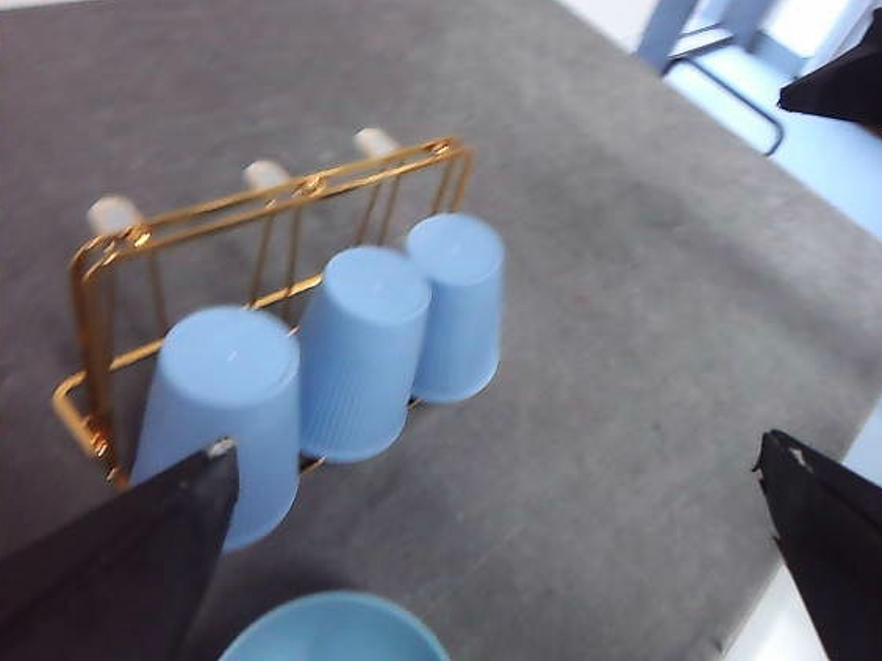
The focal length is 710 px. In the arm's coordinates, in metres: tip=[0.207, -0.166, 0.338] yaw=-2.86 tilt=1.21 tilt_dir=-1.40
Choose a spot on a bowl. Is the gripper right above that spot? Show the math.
Bowl: pixel (333, 630)
Where the gripper would land: below the picture
Gap right in the picture: about -0.010 m
Gap up in the picture: about 0.079 m
Picture right, in the arm's axes = (cos(yaw), sin(yaw)) = (cos(-2.86), sin(-2.86)) = (-0.961, -0.278)
Picture up, in the arm's axes = (-sin(yaw), cos(yaw)) = (0.278, -0.961)
Move = gap right * picture right + gap up * picture up = -0.010 * (-0.961, -0.278) + 0.079 * (0.278, -0.961) = (0.032, -0.073) m
New position = tip + move = (0.207, -0.166) + (0.032, -0.073) = (0.239, -0.239) m
Distance to move = sqrt(0.032^2 + (-0.073)^2) = 0.080 m
Lined up (within 0.02 m)? 0.080 >= 0.02, so no
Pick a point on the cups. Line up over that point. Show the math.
Cups: pixel (363, 349)
Where the gripper would land: below the picture
Gap right in the picture: about -0.025 m
Gap up in the picture: about 0.175 m
Picture right, in the arm's axes = (cos(yaw), sin(yaw)) = (cos(-2.86), sin(-2.86)) = (-0.961, -0.278)
Picture up, in the arm's axes = (-sin(yaw), cos(yaw)) = (0.278, -0.961)
Move = gap right * picture right + gap up * picture up = -0.025 * (-0.961, -0.278) + 0.175 * (0.278, -0.961) = (0.073, -0.161) m
New position = tip + move = (0.207, -0.166) + (0.073, -0.161) = (0.280, -0.327) m
Distance to move = sqrt(0.073^2 + (-0.161)^2) = 0.177 m
Lined up before moving (within 0.02 m)? 0.177 >= 0.02, so no
